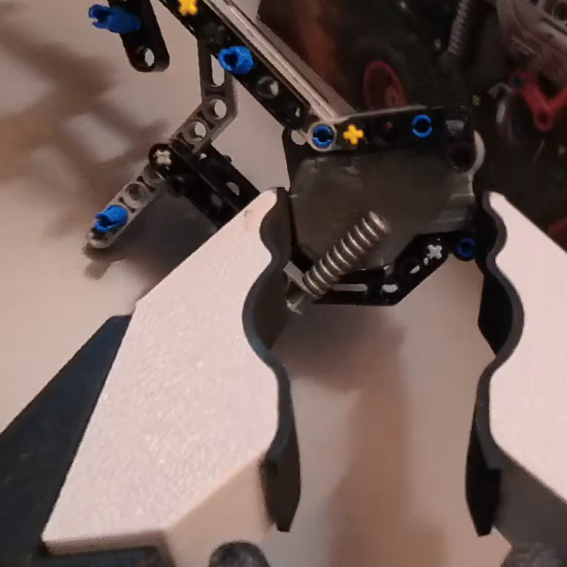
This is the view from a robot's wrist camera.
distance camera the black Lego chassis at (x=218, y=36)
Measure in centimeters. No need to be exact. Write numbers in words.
Thirteen centimetres.
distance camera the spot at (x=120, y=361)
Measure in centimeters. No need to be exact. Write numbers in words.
Nine centimetres.
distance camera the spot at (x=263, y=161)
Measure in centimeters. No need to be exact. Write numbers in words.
Twenty centimetres.
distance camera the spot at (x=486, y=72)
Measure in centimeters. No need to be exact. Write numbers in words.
Eighteen centimetres.
